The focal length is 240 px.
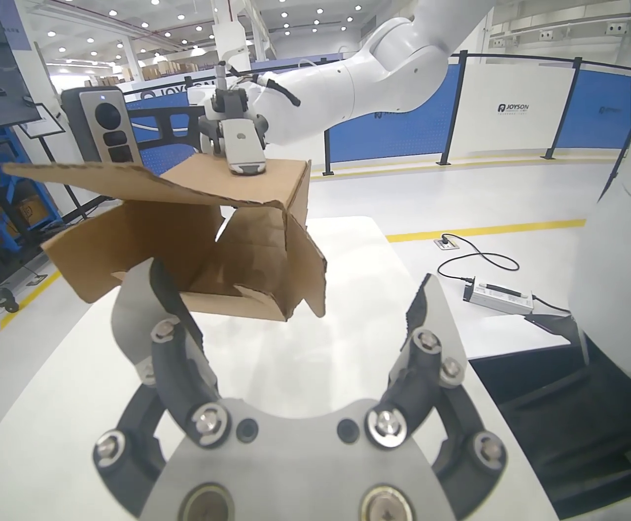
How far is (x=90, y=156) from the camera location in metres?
0.168

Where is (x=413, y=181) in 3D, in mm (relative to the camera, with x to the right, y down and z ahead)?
(1231, -915, 2556)

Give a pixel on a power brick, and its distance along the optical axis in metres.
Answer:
(499,295), 1.056 metres

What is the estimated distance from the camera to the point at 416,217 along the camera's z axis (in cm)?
188.8

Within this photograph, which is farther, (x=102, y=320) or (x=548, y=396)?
(x=548, y=396)

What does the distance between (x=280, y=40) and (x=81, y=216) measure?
547.9cm

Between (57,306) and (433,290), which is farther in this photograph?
(57,306)

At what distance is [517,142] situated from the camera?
2.769 metres

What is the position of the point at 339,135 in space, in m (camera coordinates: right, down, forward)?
(0.453, -1.528, 2.769)

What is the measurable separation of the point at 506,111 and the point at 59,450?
4070 millimetres

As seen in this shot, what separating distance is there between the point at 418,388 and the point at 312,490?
1.56 inches

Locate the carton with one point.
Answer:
(246, 267)

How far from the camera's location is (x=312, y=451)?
0.053 meters

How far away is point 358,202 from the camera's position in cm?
226.3

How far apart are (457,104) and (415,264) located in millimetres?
2361

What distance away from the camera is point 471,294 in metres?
1.105

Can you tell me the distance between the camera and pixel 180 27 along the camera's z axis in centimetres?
406.9

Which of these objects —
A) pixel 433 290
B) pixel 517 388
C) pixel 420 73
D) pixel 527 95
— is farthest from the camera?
pixel 527 95

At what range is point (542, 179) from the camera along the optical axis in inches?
88.77
